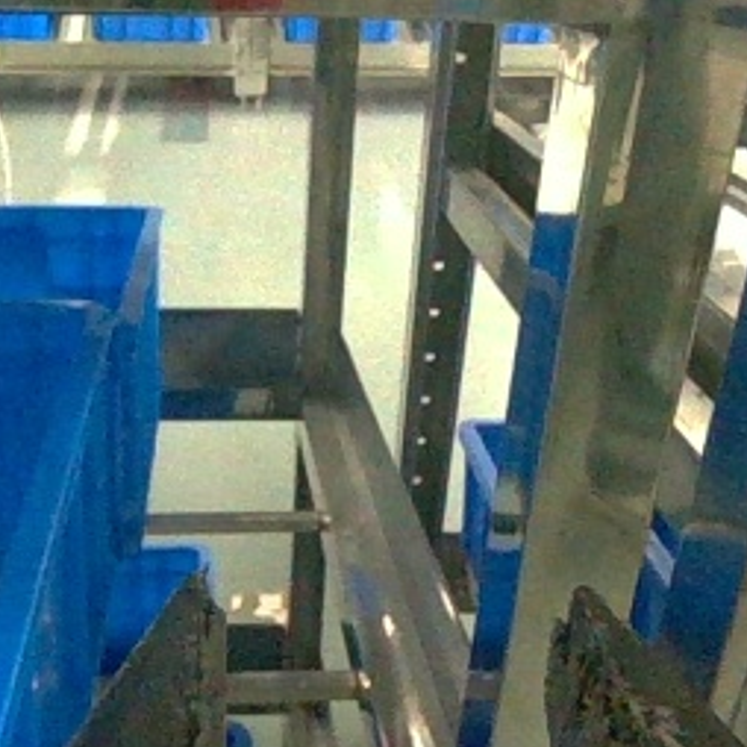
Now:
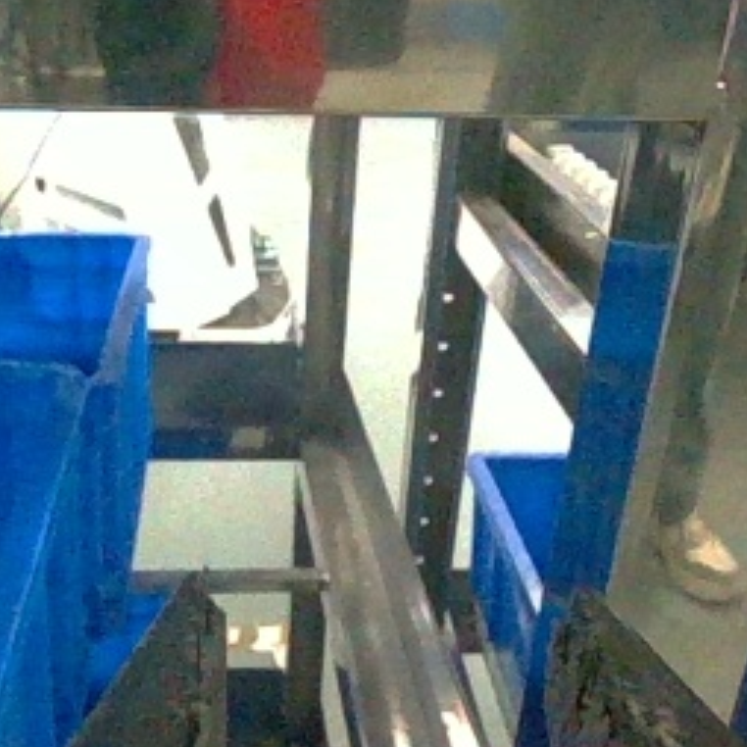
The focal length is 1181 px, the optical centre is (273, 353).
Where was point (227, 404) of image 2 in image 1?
[233, 368]
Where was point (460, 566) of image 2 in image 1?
[452, 529]
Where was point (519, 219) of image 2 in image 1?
[503, 185]
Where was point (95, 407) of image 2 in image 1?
[118, 343]
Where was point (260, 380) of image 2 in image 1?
[262, 346]
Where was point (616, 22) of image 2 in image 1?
out of view
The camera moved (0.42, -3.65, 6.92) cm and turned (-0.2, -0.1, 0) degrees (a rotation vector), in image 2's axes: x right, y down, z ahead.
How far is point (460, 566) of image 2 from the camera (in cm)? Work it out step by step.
Same point in image 1: (452, 529)
Lens distortion: small
Corrected for the turn = (452, 529) rotated by (0.2, 0.1, 0) degrees = (454, 525)
Parallax in y = 525 - 566 = -41 px
Pixels from centre = 525 - 353 = 172 px
Depth = (focal length * move down - pixels from centre * move ahead) / parallax = (1181 * (-3.65) - 172 * 6.92) / (-41) = (-4310.65 - 1190.24) / (-41) = -5500.89 / (-41) = 134.2 cm
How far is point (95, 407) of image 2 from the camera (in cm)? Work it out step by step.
Same point in image 1: (118, 343)
Lens distortion: small
Corrected for the turn = (118, 343) rotated by (0.2, 0.1, 0) degrees = (120, 339)
Parallax in y = 339 - 407 = -68 px
Pixels from centre = 339 - 353 = -14 px
Depth = (focal length * move down - pixels from centre * move ahead) / parallax = (1181 * (-3.65) - (-14) * 6.92) / (-68) = (-4310.65 - (-96.88)) / (-68) = -4213.77 / (-68) = 62.0 cm
